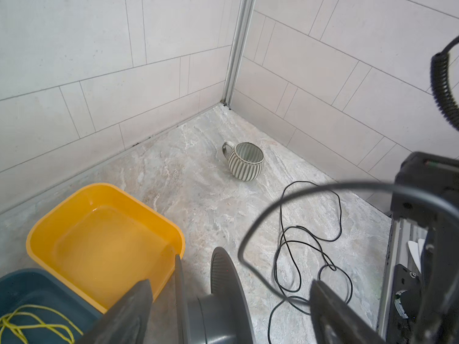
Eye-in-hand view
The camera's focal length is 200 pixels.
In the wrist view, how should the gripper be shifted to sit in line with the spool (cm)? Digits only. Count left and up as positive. (+1.5, -18.1)
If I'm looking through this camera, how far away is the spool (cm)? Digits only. 26.0
